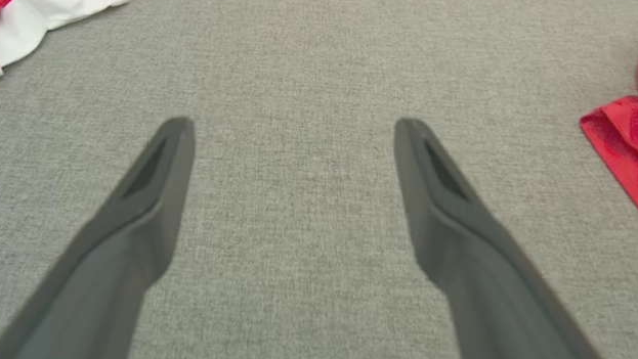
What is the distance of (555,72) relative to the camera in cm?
28.6

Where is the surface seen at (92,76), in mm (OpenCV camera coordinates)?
(-114, -52, 239)

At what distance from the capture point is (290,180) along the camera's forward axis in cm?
21.1

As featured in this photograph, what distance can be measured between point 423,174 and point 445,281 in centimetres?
2.0

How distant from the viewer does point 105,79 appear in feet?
0.785

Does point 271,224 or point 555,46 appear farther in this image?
point 555,46

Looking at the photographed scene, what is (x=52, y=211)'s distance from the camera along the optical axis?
0.620ft

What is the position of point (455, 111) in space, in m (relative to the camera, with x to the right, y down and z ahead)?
(0.067, -0.034, 0.251)

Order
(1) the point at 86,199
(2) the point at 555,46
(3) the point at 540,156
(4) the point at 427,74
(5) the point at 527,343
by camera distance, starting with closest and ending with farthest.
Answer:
(5) the point at 527,343, (1) the point at 86,199, (3) the point at 540,156, (4) the point at 427,74, (2) the point at 555,46

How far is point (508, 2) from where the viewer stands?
0.338 m

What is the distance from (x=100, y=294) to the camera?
71mm

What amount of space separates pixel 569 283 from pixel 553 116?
97 millimetres

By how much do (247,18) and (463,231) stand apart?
0.781ft

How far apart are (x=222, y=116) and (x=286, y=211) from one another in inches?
2.36

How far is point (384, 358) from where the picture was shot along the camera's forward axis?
17.4 centimetres

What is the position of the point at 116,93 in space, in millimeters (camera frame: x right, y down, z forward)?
(-99, -41, 233)

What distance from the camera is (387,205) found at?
0.209m

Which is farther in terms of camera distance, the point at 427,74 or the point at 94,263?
the point at 427,74

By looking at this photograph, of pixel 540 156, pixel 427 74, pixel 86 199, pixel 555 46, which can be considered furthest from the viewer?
pixel 555 46

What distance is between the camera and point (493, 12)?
1.067ft

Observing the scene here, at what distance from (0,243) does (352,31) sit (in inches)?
8.28

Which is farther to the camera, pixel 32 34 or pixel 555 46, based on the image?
pixel 555 46
